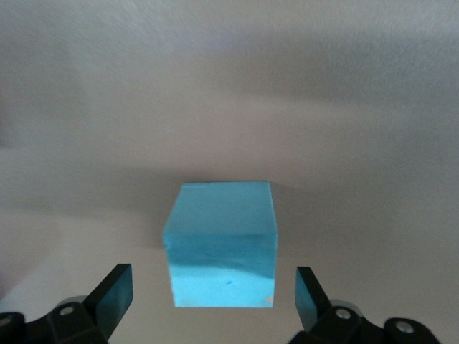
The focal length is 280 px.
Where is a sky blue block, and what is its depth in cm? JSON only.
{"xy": [221, 245], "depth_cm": 15.2}
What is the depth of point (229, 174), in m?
0.20
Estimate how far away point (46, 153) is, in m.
0.19
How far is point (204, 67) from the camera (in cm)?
16.3
